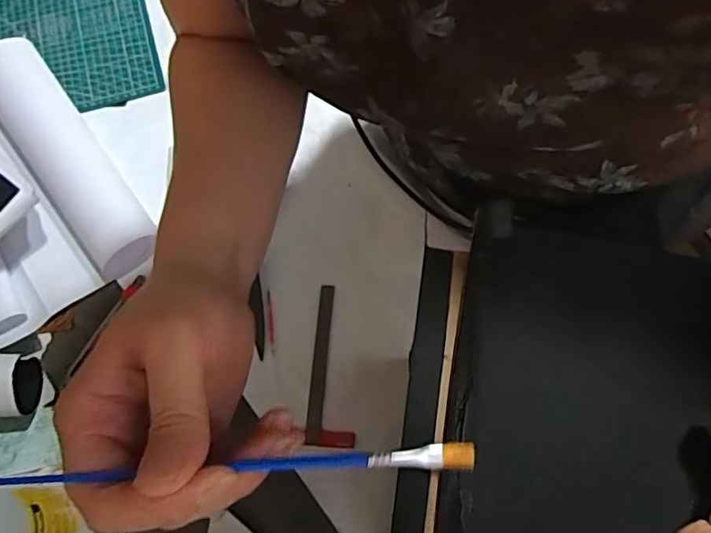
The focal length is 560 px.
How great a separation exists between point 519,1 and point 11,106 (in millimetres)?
684

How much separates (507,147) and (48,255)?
21.35 inches

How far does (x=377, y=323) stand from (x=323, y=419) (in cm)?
11.8

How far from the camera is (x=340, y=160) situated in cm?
65.6

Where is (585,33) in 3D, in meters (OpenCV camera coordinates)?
(0.094, -0.094, 0.224)

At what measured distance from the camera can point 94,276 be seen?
2.090ft

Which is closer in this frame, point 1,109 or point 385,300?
point 385,300

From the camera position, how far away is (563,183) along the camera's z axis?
1.299 feet

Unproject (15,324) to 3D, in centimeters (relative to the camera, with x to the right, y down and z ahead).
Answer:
(-35.8, 6.2, 61.4)

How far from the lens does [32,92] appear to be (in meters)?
0.717

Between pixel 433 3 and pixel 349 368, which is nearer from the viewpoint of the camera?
pixel 433 3

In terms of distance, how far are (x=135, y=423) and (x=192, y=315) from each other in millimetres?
46

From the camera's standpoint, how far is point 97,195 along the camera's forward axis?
654mm

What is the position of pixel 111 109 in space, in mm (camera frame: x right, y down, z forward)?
(-297, -192, 713)

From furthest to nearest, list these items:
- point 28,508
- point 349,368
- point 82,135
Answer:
point 82,135 → point 349,368 → point 28,508

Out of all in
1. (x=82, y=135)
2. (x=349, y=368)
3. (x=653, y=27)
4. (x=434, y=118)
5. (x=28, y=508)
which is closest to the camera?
(x=653, y=27)

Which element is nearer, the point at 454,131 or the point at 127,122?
the point at 454,131

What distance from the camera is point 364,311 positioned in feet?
2.022

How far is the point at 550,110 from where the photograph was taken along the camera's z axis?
10.58 inches

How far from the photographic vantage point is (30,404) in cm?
58.5

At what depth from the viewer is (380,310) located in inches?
24.30

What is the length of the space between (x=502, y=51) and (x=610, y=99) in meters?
0.056

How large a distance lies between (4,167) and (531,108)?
0.612 m
